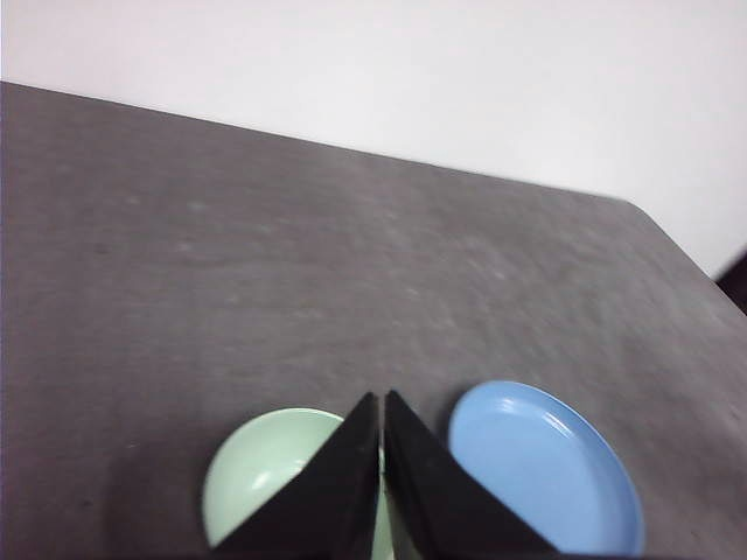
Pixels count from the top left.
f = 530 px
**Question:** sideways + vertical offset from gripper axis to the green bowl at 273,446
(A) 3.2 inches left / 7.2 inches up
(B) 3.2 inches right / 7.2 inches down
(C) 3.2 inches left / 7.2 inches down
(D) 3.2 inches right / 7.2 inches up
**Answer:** C

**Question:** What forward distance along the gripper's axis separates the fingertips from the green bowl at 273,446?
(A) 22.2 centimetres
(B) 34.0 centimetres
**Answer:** A

